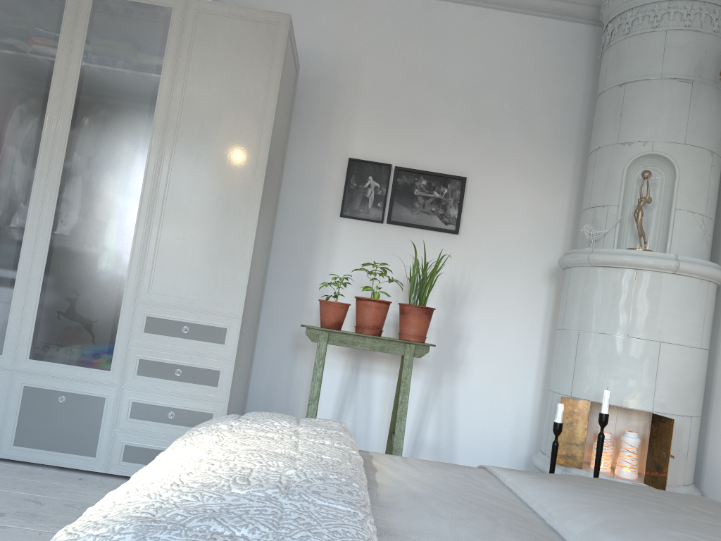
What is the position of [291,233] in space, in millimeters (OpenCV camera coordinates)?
(-395, -276, 3556)

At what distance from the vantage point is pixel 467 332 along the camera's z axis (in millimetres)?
3559

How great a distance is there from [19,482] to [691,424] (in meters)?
2.89

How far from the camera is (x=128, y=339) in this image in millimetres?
2763

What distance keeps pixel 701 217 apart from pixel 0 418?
3.30m

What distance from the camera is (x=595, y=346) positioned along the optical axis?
2.91m

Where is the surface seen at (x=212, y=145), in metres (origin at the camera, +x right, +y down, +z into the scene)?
(-0.67, -0.62, 2.82)

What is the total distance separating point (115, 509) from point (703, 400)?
315 centimetres

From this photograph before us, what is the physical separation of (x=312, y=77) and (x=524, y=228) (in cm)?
151

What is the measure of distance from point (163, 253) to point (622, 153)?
2211 mm

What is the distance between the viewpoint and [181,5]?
2.84 m

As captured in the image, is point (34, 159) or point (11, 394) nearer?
point (11, 394)

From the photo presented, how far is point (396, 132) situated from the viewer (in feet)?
11.8

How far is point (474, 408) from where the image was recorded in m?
3.54

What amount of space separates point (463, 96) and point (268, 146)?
1.37m

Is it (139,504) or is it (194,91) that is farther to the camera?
(194,91)

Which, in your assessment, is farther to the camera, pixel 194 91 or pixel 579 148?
pixel 579 148

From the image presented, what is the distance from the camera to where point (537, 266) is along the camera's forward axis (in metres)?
3.59

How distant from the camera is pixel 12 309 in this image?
2754mm

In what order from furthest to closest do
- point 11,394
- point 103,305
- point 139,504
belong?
point 103,305 > point 11,394 > point 139,504

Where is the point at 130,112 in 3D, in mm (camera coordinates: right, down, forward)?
(-2095, -1545, 5691)

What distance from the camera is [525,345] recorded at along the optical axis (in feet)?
11.7

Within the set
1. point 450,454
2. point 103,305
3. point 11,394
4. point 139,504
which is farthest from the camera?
point 103,305
